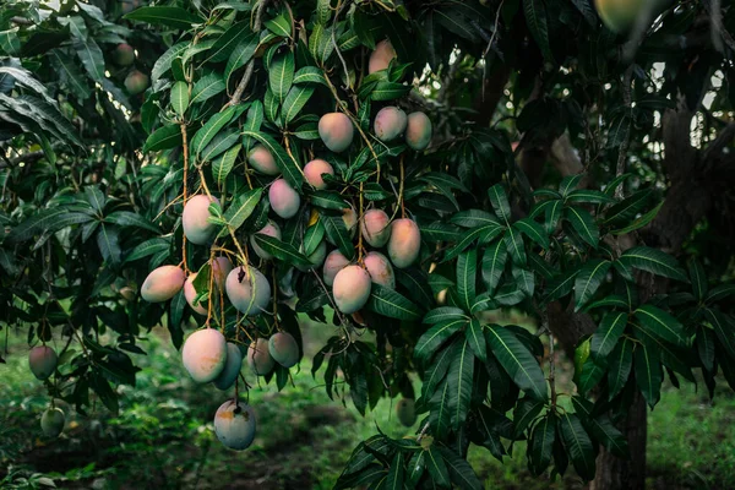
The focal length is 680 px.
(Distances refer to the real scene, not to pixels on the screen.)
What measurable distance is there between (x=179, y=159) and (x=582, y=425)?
94 cm

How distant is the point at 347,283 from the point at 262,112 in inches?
12.9

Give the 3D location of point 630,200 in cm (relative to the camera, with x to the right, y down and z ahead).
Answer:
(47, -8, 123)

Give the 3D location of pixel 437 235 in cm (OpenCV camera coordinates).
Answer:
(13, -2, 130)

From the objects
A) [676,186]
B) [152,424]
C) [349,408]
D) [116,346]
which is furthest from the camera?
[349,408]

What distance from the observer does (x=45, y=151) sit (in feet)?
4.72

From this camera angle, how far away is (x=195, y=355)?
107 centimetres

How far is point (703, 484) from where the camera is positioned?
3.01 m

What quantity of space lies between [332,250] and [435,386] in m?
0.30

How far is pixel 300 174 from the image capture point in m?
1.12

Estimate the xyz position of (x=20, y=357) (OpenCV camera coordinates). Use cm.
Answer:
(-251, 81, 494)

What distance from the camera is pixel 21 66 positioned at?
1471mm

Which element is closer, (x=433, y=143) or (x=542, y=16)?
(x=542, y=16)

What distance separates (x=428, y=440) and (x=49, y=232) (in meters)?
0.98

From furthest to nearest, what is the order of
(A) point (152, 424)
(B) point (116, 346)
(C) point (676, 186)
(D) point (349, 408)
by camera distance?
(D) point (349, 408) → (A) point (152, 424) → (C) point (676, 186) → (B) point (116, 346)

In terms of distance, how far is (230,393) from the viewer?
4.34 meters

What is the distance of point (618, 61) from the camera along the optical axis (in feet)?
5.08

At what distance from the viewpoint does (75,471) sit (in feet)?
7.78

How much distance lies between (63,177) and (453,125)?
1.22 meters

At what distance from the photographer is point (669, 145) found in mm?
2596

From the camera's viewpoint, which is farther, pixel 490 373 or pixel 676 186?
pixel 676 186

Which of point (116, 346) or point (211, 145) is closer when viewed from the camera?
point (211, 145)

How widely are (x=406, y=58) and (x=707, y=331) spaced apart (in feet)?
2.40
